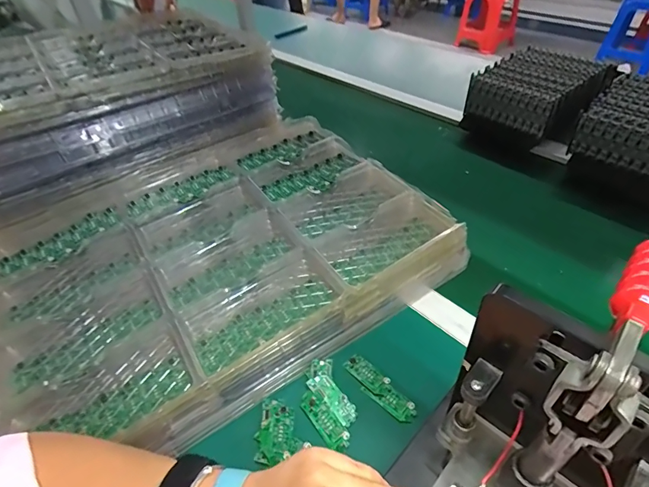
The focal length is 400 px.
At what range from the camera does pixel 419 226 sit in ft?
1.734

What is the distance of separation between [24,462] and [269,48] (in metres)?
0.704

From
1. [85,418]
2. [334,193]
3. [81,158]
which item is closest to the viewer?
[85,418]

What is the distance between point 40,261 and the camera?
21.12 inches

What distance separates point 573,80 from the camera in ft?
2.320

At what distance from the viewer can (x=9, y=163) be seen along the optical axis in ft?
1.988

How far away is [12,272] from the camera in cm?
52.2

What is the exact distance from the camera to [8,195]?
0.625 m

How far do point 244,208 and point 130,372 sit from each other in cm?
25.9

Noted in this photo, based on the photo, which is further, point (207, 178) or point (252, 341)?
point (207, 178)

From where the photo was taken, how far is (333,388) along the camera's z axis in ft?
1.374

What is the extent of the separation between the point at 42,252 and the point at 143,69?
320 millimetres

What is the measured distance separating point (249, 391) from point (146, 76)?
1.749 ft

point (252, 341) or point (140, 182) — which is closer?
point (252, 341)

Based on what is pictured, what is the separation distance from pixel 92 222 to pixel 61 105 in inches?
7.37

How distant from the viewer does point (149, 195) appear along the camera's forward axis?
609mm

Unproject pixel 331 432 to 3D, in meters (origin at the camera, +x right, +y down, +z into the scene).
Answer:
(0.007, 0.185, 0.391)

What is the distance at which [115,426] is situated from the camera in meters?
0.383

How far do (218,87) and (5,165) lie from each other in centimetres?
35.3

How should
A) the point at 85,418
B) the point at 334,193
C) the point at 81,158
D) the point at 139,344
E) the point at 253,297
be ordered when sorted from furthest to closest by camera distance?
the point at 81,158
the point at 334,193
the point at 253,297
the point at 139,344
the point at 85,418

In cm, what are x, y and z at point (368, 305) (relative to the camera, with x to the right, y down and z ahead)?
(5.0, 7.0, 44.9)

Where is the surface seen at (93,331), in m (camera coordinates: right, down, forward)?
(-0.263, 0.100, 0.454)

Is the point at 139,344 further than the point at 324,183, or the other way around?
the point at 324,183
